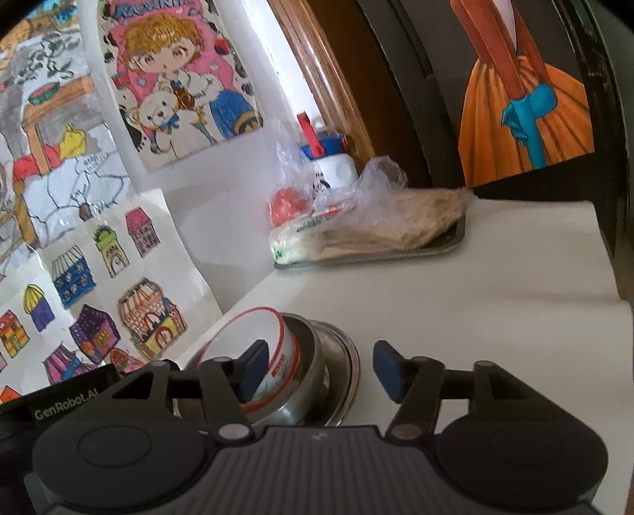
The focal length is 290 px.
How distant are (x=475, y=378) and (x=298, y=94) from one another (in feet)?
1.98

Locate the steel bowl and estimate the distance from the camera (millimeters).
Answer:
(312, 380), 186 millimeters

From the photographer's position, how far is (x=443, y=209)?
352 mm

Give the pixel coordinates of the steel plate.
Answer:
(348,372)

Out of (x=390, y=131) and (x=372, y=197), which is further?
(x=390, y=131)

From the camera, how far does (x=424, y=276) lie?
31.9 centimetres

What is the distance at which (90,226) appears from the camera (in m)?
0.28

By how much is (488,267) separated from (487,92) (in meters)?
0.63

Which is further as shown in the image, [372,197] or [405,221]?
[372,197]

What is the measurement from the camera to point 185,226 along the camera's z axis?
39.6 cm

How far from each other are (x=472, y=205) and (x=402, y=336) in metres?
0.28

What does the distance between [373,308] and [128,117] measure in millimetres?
421

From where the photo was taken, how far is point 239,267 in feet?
1.54

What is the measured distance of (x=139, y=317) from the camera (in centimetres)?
33.8

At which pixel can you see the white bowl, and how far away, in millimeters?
[249,326], 231 millimeters

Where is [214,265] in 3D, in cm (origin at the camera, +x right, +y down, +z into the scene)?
(-16.3, -1.5, 43.5)

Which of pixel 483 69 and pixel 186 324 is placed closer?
pixel 186 324

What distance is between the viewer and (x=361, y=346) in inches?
10.54

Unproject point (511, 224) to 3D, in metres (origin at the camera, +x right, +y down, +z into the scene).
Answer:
(0.257, -0.069, 0.330)

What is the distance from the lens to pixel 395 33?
0.53 m
